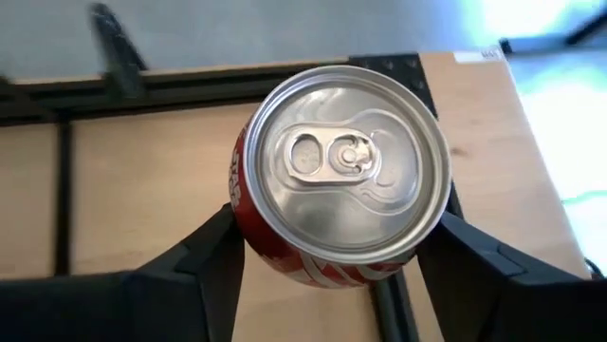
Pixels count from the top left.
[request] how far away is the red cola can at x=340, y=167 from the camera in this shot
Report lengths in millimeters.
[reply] Approximately 83 mm.
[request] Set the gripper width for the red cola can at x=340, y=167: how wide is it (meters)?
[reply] Approximately 0.055 m.
